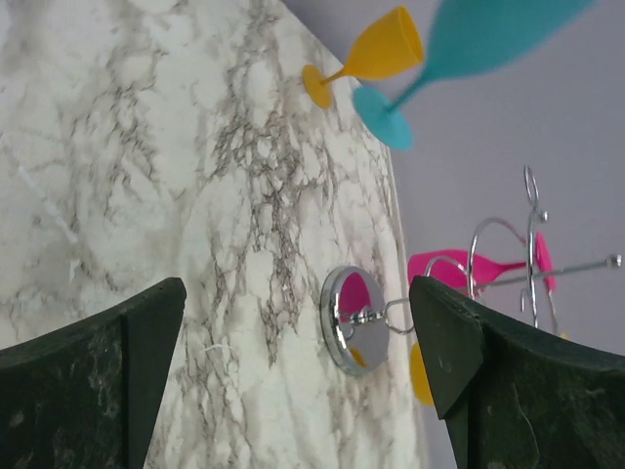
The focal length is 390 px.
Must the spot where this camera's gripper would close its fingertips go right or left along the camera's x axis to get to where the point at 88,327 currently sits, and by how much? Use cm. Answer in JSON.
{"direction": "left", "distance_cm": 4.9}

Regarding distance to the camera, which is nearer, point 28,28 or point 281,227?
point 28,28

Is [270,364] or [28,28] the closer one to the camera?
[28,28]

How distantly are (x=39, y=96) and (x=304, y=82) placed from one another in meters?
0.388

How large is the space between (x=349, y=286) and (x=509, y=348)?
1.432 feet

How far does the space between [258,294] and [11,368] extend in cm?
34.3

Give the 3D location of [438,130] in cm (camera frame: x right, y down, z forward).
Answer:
(25.0, -21.3, 77.1)

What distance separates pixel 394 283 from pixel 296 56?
0.406 m

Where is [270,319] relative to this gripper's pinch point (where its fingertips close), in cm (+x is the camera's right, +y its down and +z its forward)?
(-4.1, 7.0, 26.2)

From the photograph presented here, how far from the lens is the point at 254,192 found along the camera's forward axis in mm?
443

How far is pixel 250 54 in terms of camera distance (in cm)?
50.3

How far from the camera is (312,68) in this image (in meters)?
0.620

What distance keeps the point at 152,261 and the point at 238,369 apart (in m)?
0.130

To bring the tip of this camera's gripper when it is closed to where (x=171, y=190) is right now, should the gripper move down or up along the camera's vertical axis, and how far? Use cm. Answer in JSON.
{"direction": "up", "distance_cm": 6.1}

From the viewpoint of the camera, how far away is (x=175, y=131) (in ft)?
1.226

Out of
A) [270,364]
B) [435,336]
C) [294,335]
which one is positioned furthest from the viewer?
[294,335]

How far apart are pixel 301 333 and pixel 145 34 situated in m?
0.353

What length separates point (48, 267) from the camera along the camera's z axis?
0.851 ft

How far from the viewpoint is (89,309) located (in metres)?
0.273

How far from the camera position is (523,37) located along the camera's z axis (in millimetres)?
255

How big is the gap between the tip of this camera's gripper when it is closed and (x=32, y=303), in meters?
0.204

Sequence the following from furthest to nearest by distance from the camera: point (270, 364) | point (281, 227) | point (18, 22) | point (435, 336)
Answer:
point (281, 227) → point (270, 364) → point (18, 22) → point (435, 336)

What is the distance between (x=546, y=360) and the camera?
0.067 meters

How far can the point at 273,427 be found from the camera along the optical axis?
0.378 meters

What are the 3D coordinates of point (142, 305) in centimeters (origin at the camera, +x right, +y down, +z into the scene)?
(-5.0, 2.0, 11.1)

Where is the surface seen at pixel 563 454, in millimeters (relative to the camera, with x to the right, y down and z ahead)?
(43, 38, 66)

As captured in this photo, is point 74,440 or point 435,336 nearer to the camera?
point 74,440
